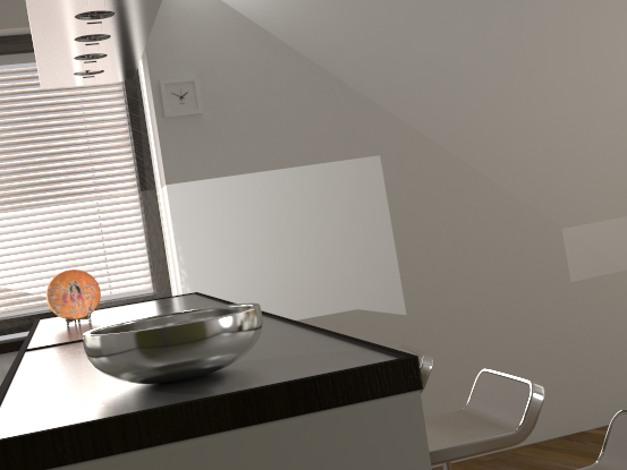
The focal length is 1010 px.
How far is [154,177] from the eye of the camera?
17.9 ft

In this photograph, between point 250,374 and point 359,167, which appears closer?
point 250,374

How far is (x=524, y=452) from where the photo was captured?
5.22 meters

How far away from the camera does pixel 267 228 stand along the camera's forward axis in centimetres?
506

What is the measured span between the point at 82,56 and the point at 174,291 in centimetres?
214

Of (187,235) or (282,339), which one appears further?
(187,235)

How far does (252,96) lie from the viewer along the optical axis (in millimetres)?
5053

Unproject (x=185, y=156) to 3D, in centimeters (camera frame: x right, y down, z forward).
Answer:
(-62, -38, 497)

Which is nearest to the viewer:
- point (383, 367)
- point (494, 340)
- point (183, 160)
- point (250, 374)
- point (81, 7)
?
point (383, 367)

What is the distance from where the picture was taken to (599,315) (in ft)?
18.0

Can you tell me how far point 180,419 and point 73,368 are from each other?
809 mm

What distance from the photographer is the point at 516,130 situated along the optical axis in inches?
212

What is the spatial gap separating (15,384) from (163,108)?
2.97 m

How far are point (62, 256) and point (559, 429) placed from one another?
276 centimetres

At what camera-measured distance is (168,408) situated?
4.94 feet

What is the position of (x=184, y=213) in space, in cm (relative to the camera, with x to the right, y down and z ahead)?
(-62, -11, 497)

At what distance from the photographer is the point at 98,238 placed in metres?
5.18

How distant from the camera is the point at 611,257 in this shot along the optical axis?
5498mm

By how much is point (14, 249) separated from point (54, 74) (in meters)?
1.82

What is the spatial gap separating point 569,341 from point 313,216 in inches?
62.6

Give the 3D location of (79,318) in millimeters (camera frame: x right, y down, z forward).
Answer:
(-819, 295, 3666)

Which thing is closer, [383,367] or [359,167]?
[383,367]

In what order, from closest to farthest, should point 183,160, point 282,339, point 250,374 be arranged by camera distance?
point 250,374 < point 282,339 < point 183,160
